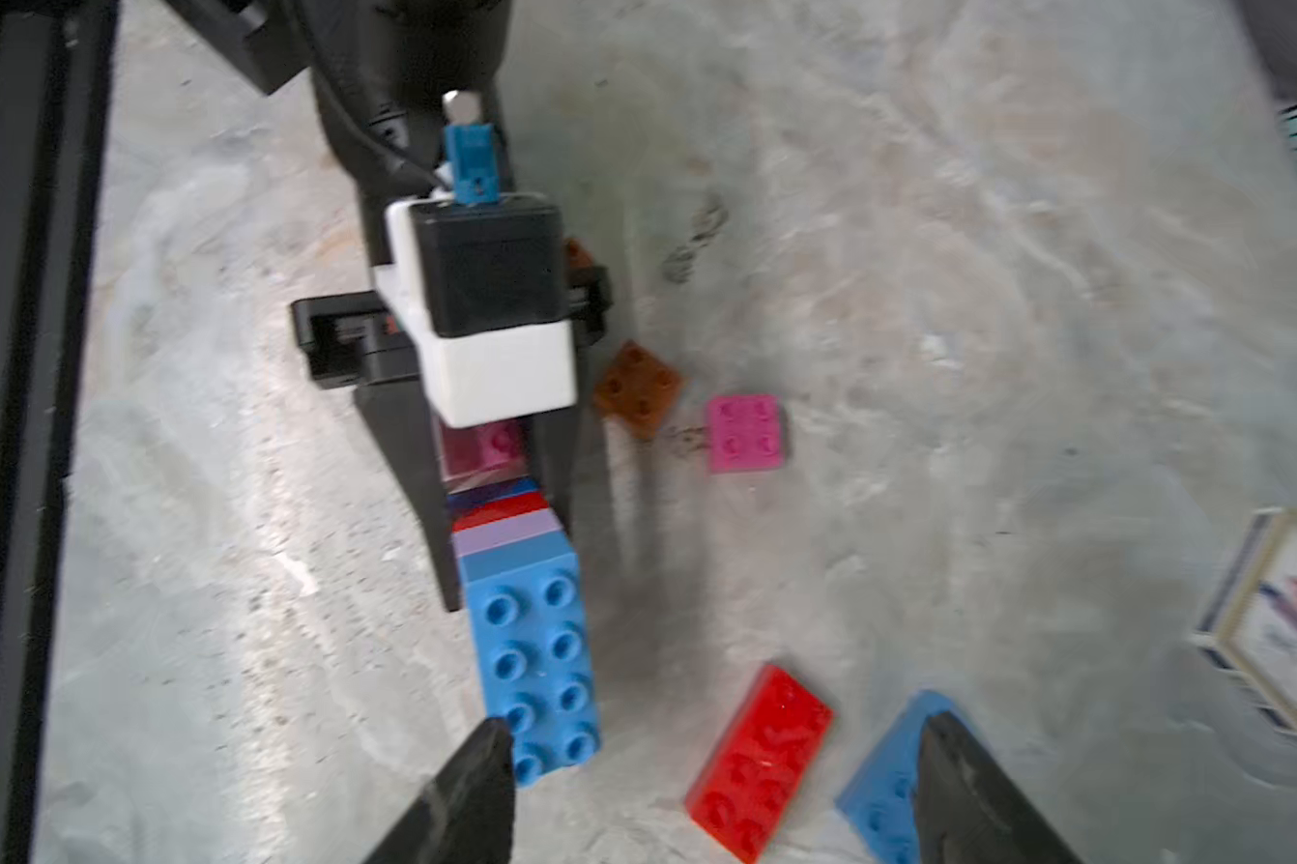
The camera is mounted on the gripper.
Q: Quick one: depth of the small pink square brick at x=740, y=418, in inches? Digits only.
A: 11.5
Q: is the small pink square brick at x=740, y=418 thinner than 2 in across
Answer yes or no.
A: yes
